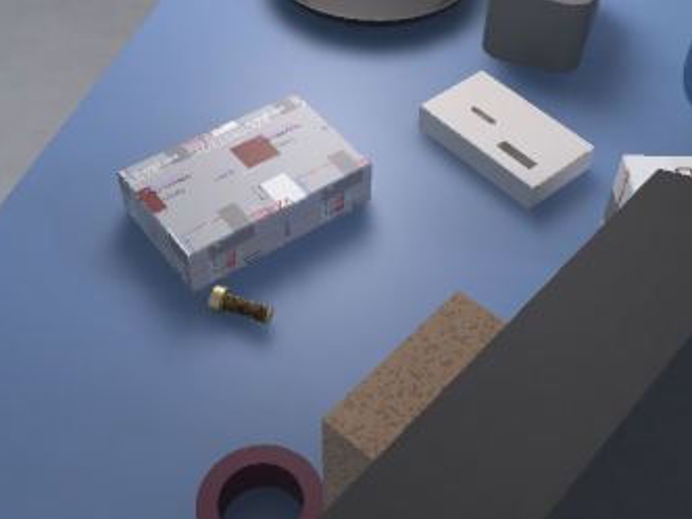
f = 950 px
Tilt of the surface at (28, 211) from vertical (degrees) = 90
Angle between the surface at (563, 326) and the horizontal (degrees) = 19
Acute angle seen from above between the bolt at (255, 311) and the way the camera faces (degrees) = 69
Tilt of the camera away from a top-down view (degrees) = 41
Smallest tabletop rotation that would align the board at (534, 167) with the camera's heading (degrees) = 41
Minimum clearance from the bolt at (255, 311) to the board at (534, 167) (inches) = 5.5
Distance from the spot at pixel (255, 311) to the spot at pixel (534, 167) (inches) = 6.4
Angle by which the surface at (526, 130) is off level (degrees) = 0
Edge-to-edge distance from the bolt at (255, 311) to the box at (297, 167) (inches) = 0.4
